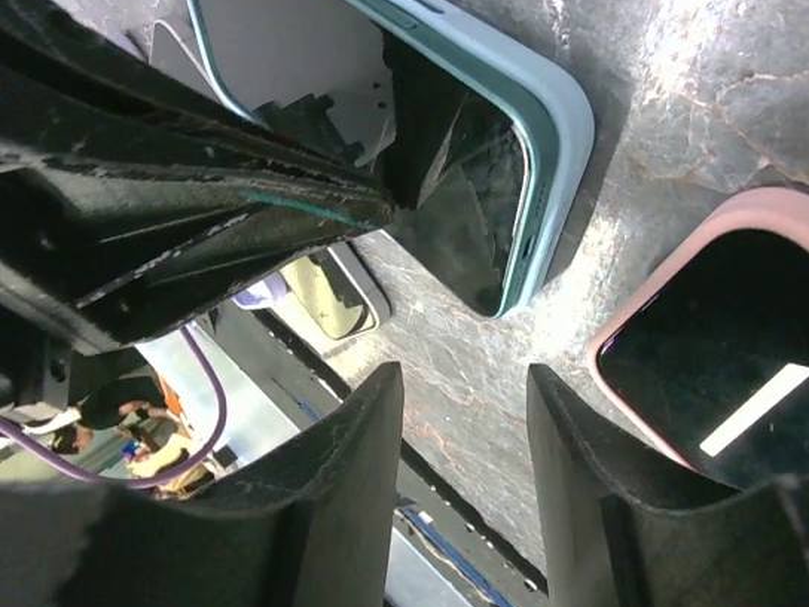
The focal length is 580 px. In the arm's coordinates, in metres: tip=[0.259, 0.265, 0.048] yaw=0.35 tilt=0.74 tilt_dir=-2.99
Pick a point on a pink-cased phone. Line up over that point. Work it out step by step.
Pink-cased phone: at (781, 212)
Spot straight below the gripper: (552, 301)
Gap right in the picture ≈ 0.050 m
Gap up in the picture ≈ 0.059 m
Picture right, in the arm's axes = (cos(yaw), sin(yaw)) = (cos(0.35), sin(0.35)) = (0.939, 0.343)
Picture up, in the arm's axes = (-sin(yaw), cos(yaw)) = (-0.343, 0.939)
Move = gap right * picture right + gap up * picture up = 0.050 * (0.939, 0.343) + 0.059 * (-0.343, 0.939) = (0.027, 0.073) m
Goal = tip + move = (0.259, 0.265) + (0.027, 0.073) = (0.286, 0.338) m
Length of the move = sqrt(0.027^2 + 0.073^2) = 0.078 m
Already lined up (within 0.02 m)? 0.078 >= 0.02, so no
